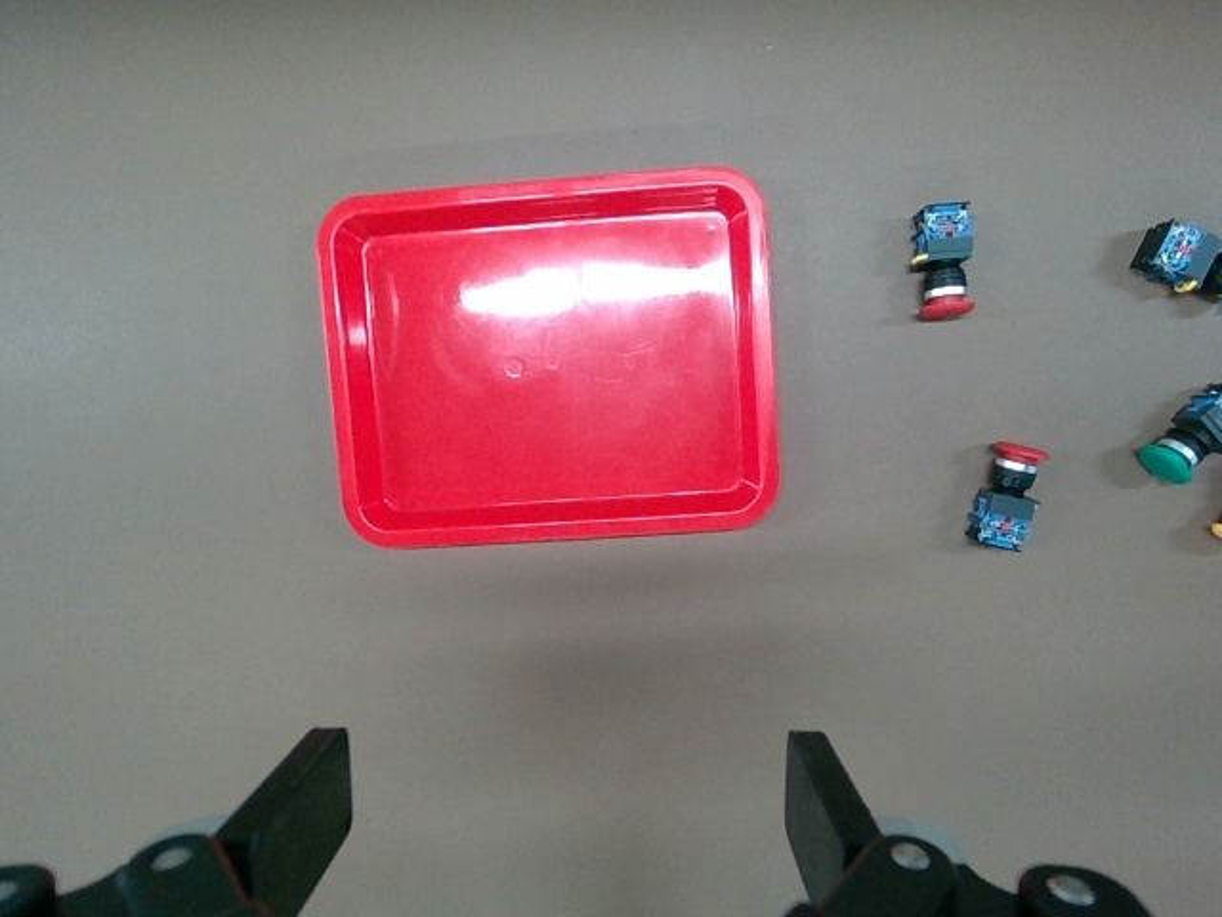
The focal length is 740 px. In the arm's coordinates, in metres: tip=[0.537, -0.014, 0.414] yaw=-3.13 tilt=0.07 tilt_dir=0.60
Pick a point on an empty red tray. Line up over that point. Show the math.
Empty red tray: pixel (554, 354)
Where the gripper would land: (634, 479)
Offset right in the picture ≈ -0.060 m
Offset up in the picture ≈ 0.098 m
Picture right, in the arm's axes = (cos(yaw), sin(yaw)) = (cos(-3.13), sin(-3.13)) = (-1.000, -0.012)
Picture up, in the arm's axes = (-sin(yaw), cos(yaw)) = (0.012, -1.000)
Move = offset right × picture right + offset up × picture up = -0.060 × (-1.000, -0.012) + 0.098 × (0.012, -1.000) = (0.061, -0.097) m
Goal = tip + move = (0.537, -0.014) + (0.061, -0.097) = (0.598, -0.111) m
Distance to move = √(0.061² + (-0.097)²) = 0.115 m
Already lined up (within 0.02 m)? 0.115 ≥ 0.02, so no
